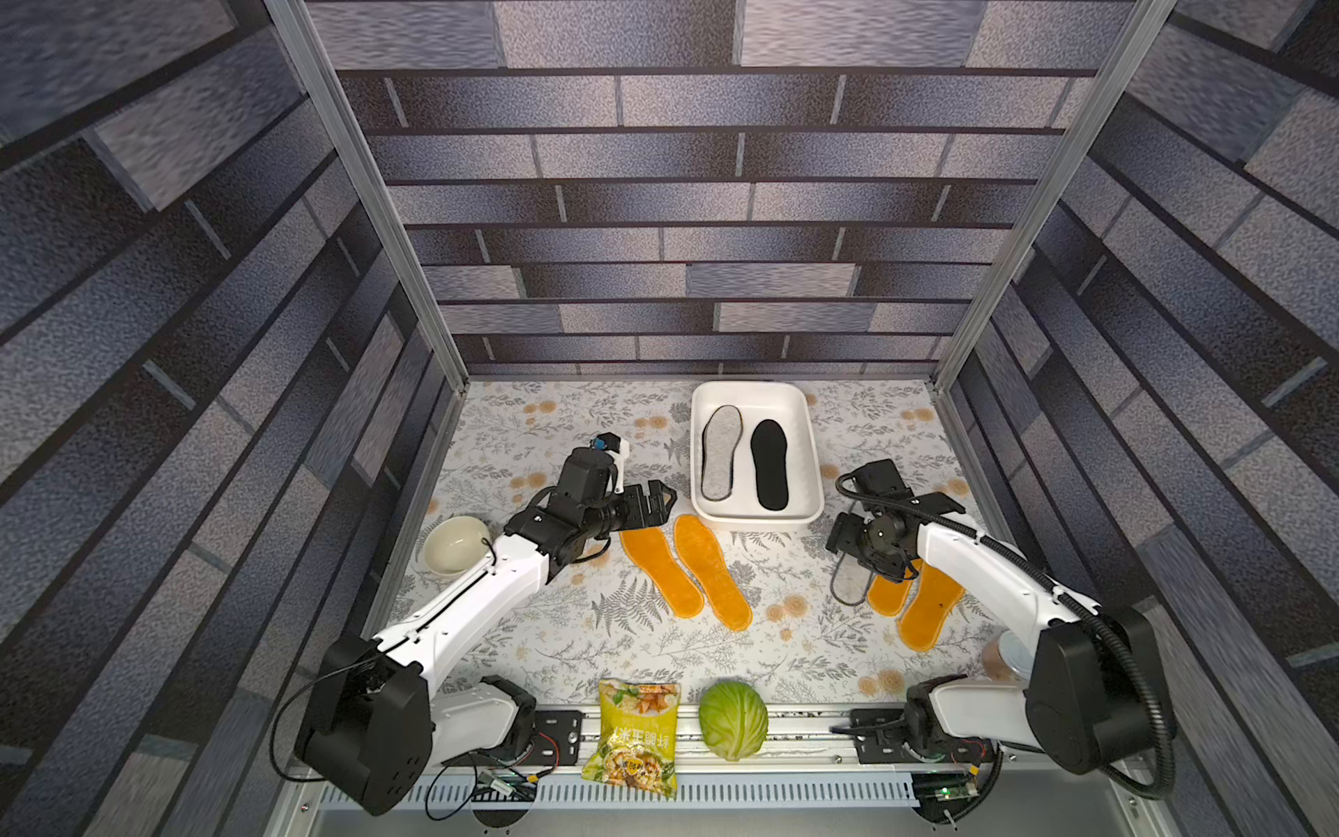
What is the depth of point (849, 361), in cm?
123.7
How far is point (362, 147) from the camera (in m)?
0.846
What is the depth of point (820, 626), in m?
0.865
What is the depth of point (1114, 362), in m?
0.778
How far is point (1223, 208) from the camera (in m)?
0.620
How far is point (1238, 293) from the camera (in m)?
0.603
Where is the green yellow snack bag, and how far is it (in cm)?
(638, 720), 73.0 cm
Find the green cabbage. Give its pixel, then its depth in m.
(732, 720), 0.704 m
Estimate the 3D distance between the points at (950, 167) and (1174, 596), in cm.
74.6
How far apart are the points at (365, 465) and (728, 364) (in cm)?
80.1
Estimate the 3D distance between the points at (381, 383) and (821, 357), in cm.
96.0
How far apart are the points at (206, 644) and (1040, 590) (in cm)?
91.7
